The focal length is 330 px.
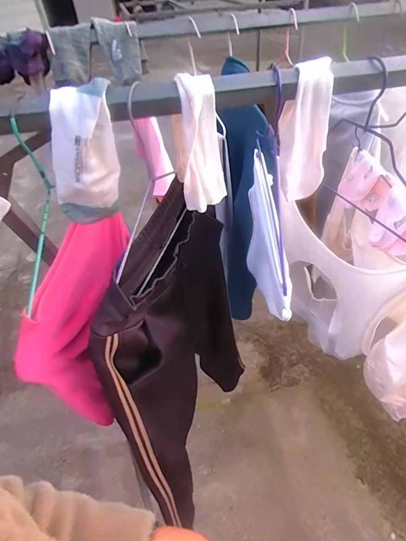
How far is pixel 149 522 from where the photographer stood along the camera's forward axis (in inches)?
13.48

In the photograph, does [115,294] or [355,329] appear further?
[355,329]

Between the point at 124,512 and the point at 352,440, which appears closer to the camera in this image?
the point at 124,512

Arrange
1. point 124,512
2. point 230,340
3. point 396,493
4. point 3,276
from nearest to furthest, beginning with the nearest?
point 124,512
point 230,340
point 396,493
point 3,276

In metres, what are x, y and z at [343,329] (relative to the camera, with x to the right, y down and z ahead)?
(0.260, 0.110, 0.611)

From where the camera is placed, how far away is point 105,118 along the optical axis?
0.359 m

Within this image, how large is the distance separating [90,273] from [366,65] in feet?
1.478

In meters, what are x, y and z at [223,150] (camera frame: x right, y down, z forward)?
(0.047, -0.280, 0.786)

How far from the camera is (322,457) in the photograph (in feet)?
4.273

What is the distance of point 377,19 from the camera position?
801 millimetres

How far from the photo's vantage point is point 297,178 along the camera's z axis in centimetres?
45.8

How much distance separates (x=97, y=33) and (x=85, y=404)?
744 mm

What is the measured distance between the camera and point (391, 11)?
0.803 meters

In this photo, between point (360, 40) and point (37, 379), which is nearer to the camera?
point (37, 379)

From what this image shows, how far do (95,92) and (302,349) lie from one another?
1.575m

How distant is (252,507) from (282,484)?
5.67 inches

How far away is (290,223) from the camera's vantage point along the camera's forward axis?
66.0 centimetres

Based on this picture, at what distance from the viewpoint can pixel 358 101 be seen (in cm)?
79.5

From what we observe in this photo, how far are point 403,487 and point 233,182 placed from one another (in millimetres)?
1271

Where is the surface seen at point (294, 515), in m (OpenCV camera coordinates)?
(0.327, 0.879, 1.174)

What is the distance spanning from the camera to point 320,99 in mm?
393

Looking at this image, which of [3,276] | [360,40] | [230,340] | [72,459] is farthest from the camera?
[3,276]

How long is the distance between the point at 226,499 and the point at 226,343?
0.632 m
